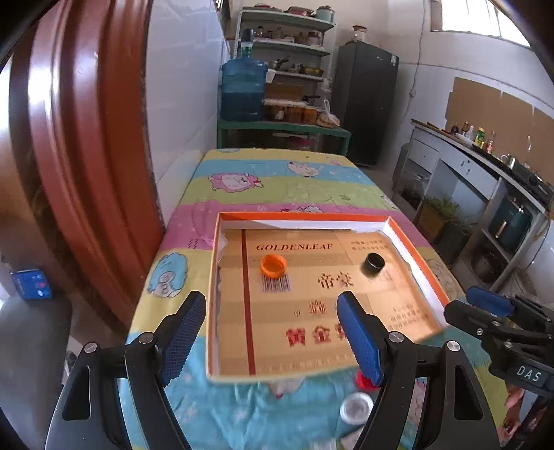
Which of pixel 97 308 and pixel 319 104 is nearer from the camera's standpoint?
pixel 97 308

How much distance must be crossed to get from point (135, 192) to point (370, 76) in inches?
94.75

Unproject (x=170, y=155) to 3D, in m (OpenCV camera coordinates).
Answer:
(-0.184, -0.145, 0.330)

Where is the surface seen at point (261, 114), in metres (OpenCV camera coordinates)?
(-0.071, -0.722, 1.114)

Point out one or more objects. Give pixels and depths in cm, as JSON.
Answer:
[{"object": "orange cap", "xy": [274, 266], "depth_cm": 26.5}, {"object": "black cap", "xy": [375, 265], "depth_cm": 27.4}, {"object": "patterned blanket", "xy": [277, 180], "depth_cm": 48.7}, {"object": "silver-white cap", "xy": [357, 408], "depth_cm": 13.7}, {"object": "orange-rimmed tray", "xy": [395, 294], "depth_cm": 25.2}]

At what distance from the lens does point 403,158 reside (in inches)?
61.51

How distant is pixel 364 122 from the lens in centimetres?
193.6

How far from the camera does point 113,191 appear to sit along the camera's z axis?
0.181m

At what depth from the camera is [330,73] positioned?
1741 mm

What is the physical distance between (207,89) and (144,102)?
0.574 m

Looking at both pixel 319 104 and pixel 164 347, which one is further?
pixel 319 104

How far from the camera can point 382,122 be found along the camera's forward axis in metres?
1.936

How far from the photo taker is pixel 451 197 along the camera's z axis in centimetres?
121.9

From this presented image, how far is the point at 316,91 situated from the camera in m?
1.995

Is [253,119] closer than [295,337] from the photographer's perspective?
No

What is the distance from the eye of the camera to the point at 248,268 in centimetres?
26.3

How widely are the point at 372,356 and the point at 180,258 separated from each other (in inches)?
10.33

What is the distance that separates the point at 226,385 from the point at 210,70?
0.936 m
